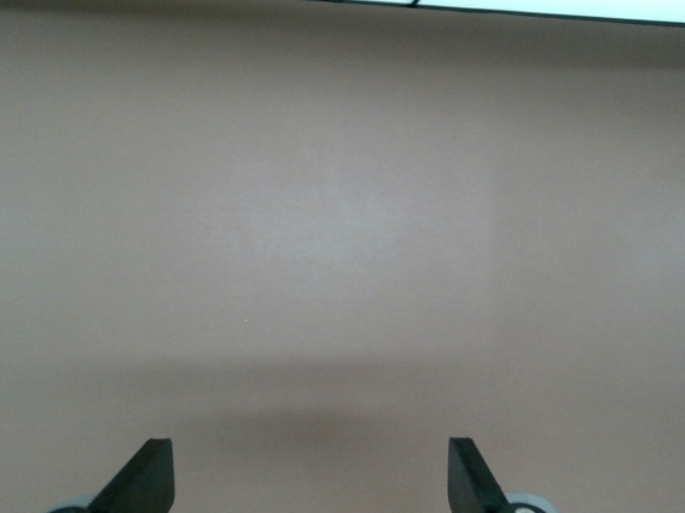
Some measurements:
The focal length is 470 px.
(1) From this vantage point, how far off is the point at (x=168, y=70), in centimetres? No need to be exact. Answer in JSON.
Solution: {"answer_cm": 51}
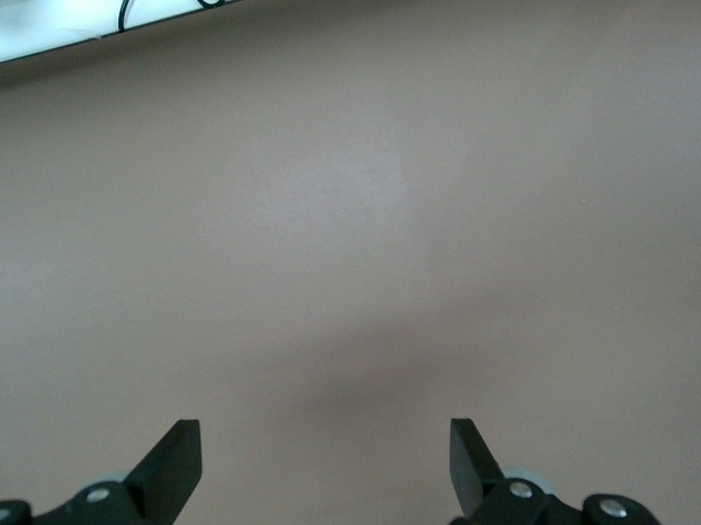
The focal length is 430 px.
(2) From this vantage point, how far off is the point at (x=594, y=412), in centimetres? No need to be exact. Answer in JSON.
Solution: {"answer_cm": 58}
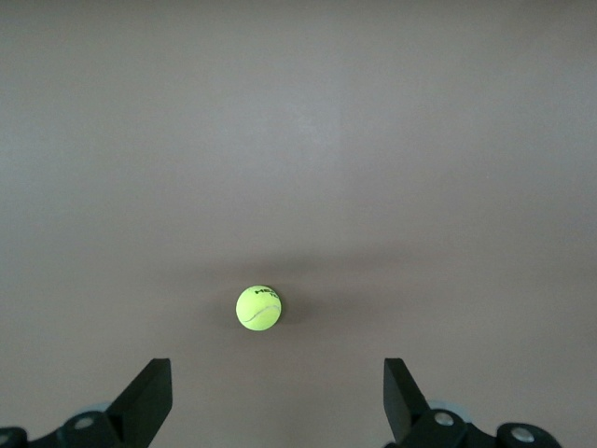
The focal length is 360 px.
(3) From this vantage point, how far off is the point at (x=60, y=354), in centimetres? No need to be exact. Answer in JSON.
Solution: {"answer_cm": 59}
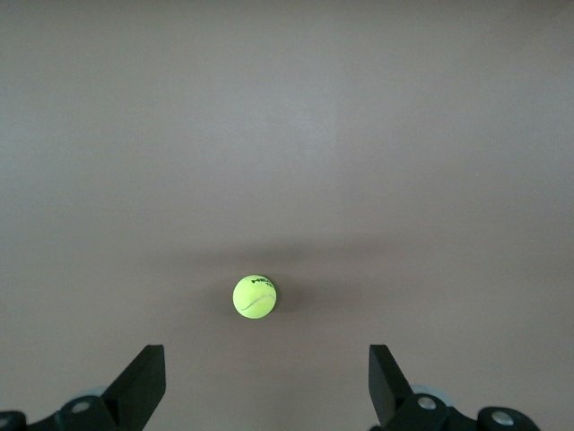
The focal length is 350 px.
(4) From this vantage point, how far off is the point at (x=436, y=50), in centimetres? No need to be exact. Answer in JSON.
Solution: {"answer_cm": 52}
